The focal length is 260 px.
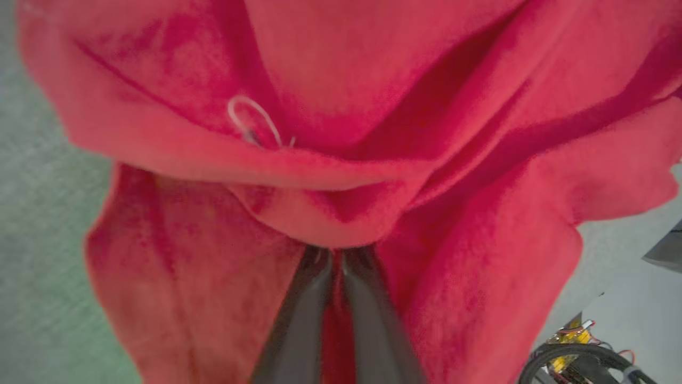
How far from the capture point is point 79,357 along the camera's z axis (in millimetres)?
81

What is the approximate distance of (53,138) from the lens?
66 millimetres

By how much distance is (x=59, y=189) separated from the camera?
0.226 feet

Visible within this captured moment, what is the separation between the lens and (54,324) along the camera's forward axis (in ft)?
0.251

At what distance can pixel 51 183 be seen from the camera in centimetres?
6.8

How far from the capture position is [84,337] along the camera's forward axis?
0.263 ft

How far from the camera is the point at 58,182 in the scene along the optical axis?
0.225 ft

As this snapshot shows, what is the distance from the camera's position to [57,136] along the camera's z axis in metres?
0.067
